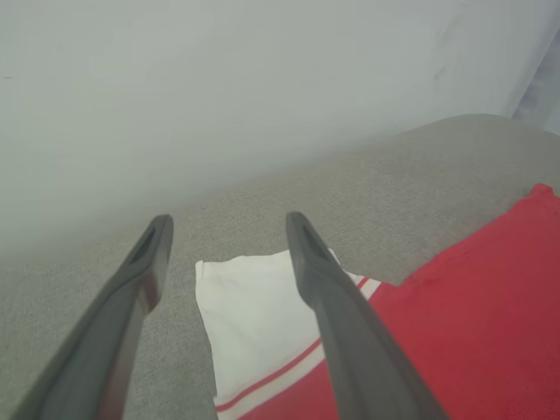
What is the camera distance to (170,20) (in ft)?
1.198

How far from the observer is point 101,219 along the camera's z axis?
1.587ft

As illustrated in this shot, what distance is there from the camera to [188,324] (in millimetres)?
240

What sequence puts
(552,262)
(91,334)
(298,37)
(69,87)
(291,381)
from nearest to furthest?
(91,334) → (291,381) → (552,262) → (69,87) → (298,37)

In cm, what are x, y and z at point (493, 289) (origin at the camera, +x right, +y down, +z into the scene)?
(18.9, 7.0, 27.4)

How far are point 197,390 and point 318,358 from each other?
92mm

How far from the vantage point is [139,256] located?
0.270 feet

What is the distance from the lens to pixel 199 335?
233 millimetres

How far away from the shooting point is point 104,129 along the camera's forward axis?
40.2cm

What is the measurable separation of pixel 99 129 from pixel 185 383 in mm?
376

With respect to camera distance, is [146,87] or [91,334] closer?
[91,334]

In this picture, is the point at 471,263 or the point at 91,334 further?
the point at 471,263

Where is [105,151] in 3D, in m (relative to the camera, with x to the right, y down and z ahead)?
(-0.276, -0.094, 0.422)

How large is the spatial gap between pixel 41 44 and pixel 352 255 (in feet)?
1.462

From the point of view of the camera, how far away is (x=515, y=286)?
278mm

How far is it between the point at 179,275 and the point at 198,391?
0.359 feet

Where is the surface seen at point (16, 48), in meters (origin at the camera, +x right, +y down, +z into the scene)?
(-0.320, -0.198, 0.295)

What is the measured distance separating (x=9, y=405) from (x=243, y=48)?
49.9 cm

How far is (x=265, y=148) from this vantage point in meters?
0.579

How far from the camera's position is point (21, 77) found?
313 millimetres

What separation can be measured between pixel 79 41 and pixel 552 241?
0.594 metres

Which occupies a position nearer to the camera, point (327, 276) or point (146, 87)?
point (327, 276)

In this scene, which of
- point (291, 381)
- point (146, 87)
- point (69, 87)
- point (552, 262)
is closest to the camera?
point (291, 381)
